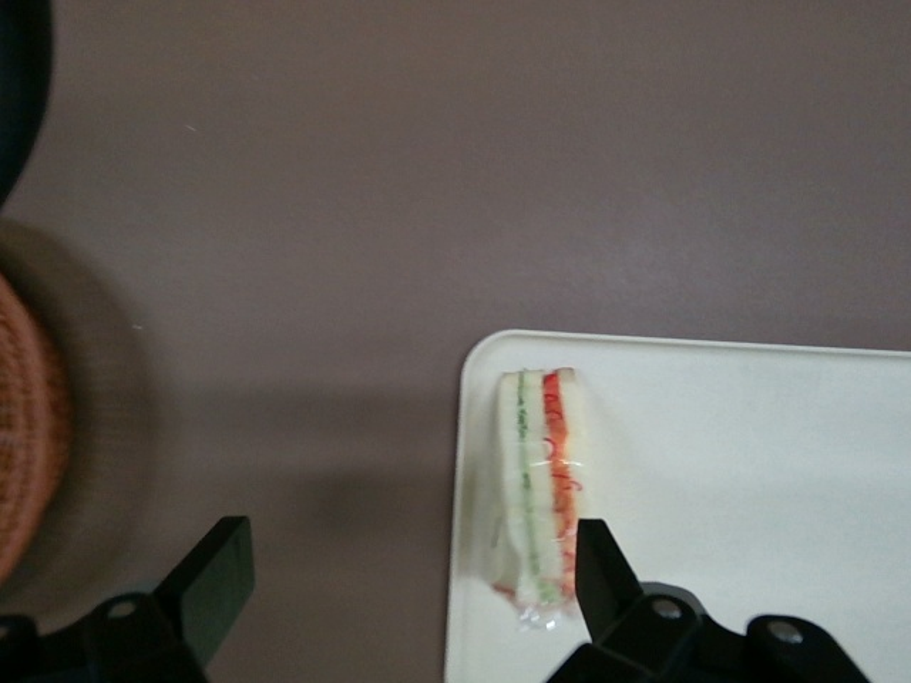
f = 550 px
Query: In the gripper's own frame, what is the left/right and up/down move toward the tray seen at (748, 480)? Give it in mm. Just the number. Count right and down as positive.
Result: (200, 64)
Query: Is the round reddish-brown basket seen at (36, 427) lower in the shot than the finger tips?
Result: no
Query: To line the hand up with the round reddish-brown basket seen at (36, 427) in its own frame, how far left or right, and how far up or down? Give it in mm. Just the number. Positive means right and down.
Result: (-235, 20)
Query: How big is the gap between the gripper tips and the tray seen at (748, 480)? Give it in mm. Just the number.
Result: 278
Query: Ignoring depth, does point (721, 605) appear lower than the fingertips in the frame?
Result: yes
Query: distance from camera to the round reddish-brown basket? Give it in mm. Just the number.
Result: 322
